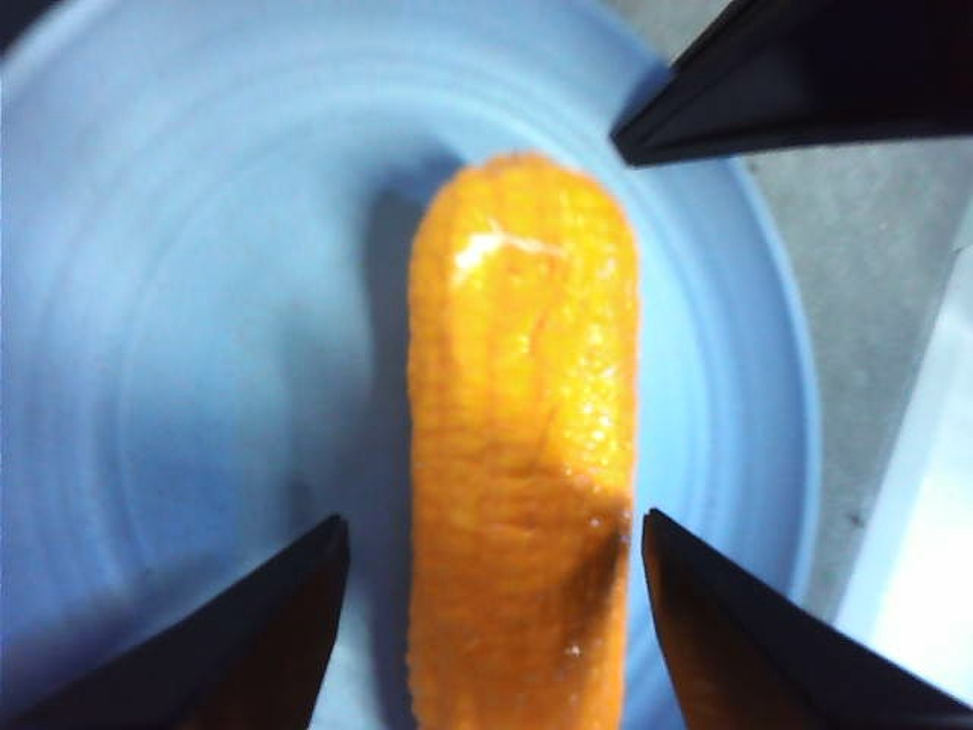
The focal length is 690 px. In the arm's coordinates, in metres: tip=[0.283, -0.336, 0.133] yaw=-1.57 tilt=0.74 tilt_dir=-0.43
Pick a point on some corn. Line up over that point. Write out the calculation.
Corn: pixel (525, 457)
Spot straight below the gripper: (500, 532)
Error right in the picture ≈ 0.004 m
Error up in the picture ≈ 0.014 m
Picture right, in the arm's axes = (cos(yaw), sin(yaw)) = (cos(-1.57), sin(-1.57)) = (0.001, -1.000)
Picture up, in the arm's axes = (-sin(yaw), cos(yaw)) = (1.000, 0.001)
Move = error right × picture right + error up × picture up = 0.004 × (0.001, -1.000) + 0.014 × (1.000, 0.001) = (0.014, -0.004) m
Goal = tip + move = (0.283, -0.336) + (0.014, -0.004) = (0.297, -0.340) m
Distance to move = √(0.014² + (-0.004)²) = 0.015 m
Already lined up (within 0.02 m)? 0.015 < 0.02, so yes
